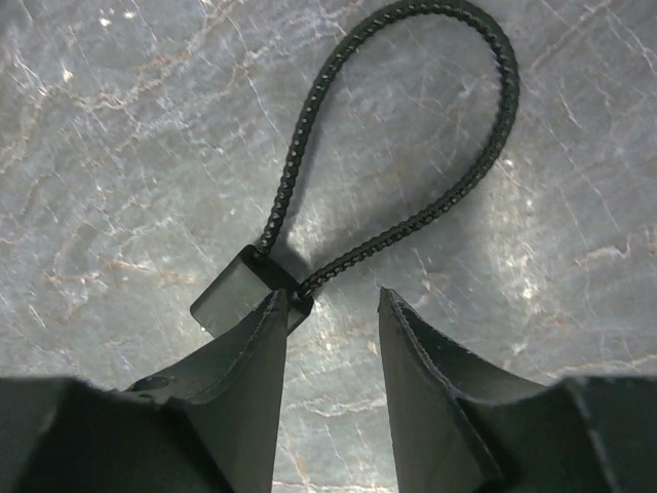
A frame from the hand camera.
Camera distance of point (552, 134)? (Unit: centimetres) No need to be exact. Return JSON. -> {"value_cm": 14}
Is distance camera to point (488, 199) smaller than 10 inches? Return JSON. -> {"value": true}
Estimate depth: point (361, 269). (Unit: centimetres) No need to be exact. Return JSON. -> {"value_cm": 16}
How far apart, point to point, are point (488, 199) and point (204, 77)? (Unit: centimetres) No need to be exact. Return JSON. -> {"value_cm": 11}
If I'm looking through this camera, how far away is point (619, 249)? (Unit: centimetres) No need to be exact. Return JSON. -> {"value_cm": 14}
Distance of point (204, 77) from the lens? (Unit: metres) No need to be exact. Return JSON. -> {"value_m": 0.16}
